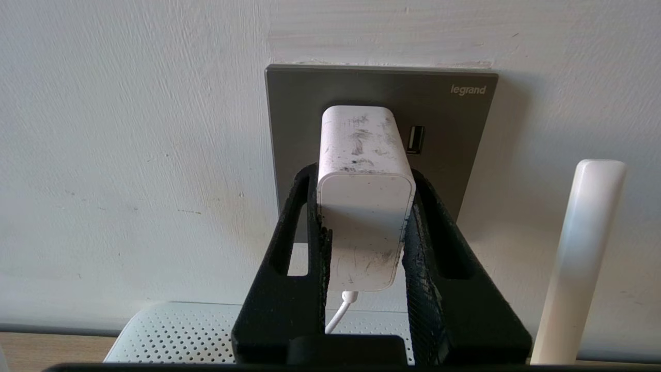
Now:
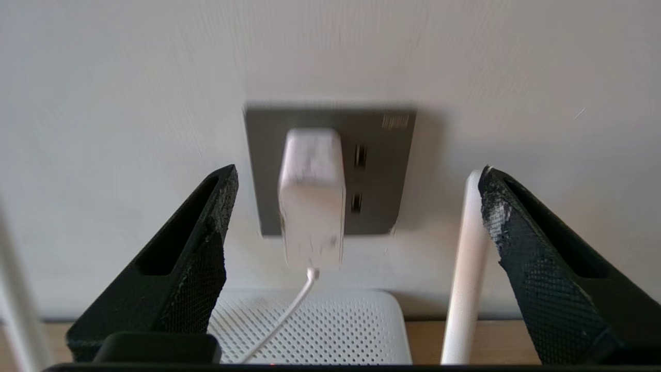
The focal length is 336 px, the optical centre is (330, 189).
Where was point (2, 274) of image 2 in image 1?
out of view
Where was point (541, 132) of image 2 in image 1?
out of view
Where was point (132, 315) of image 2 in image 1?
on the gripper
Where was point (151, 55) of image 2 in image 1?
out of view
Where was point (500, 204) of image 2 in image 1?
on the gripper
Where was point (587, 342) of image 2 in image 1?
on the gripper
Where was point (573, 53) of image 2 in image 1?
out of view
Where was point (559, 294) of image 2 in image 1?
on the gripper
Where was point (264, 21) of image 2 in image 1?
out of view
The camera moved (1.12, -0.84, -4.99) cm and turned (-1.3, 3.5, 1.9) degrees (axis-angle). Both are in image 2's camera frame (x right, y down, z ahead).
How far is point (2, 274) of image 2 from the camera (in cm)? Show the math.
Same point in image 1: out of view, so can't triangulate
Depth by eye ≈ 18.6 cm
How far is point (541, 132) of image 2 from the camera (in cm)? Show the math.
Same point in image 1: out of view, so can't triangulate
Depth by eye ≈ 21.9 cm
